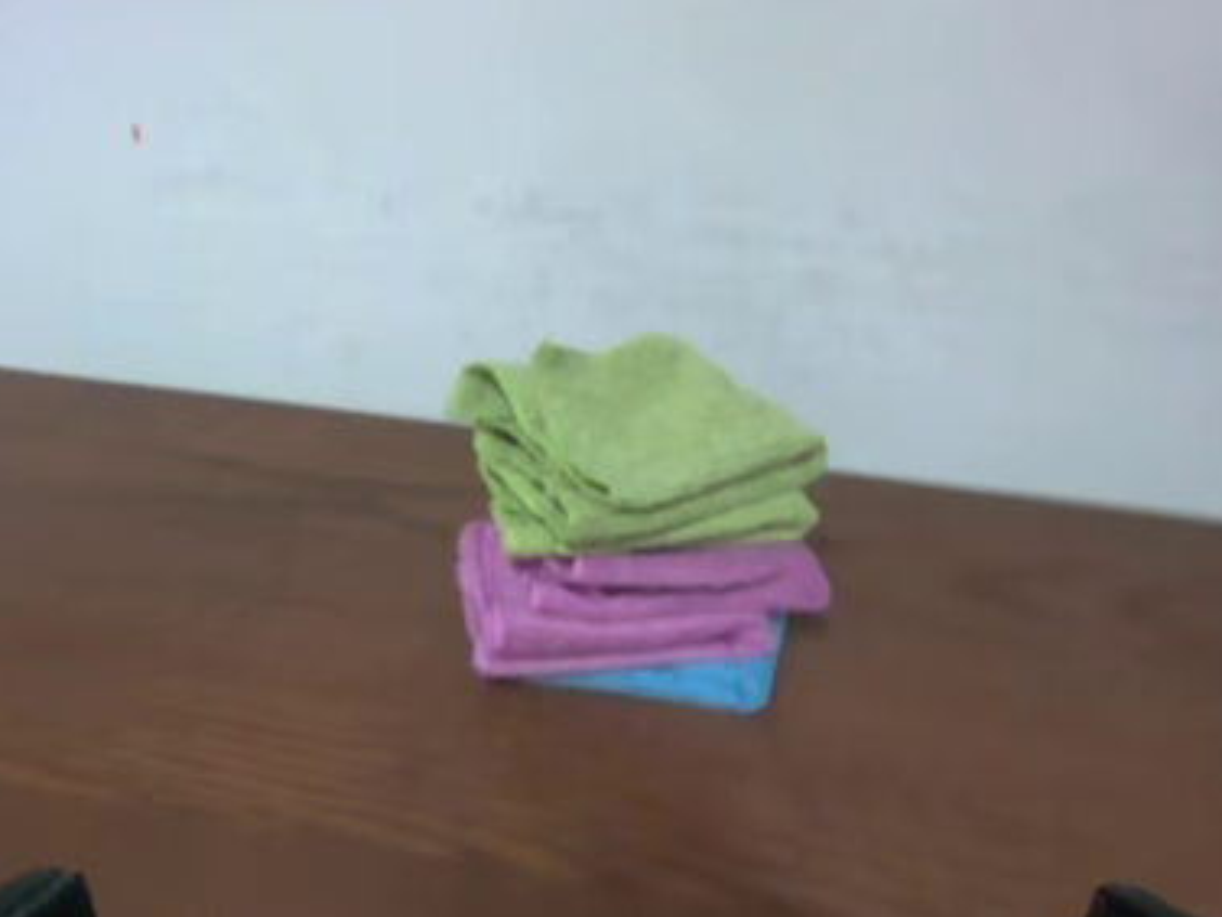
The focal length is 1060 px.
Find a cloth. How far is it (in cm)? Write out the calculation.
Location: (638, 456)
Edges: (478, 453), (809, 432)
Apparent span = √((809 − 478)² + (453 − 432)²) = 332 px
True span ≈ 16.8 cm
Depth = focal length × true span / apparent span = 1060 × 16.8 / 332 = 53.6 cm
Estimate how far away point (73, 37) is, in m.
0.668
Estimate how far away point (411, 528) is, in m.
0.655
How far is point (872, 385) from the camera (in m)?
0.716
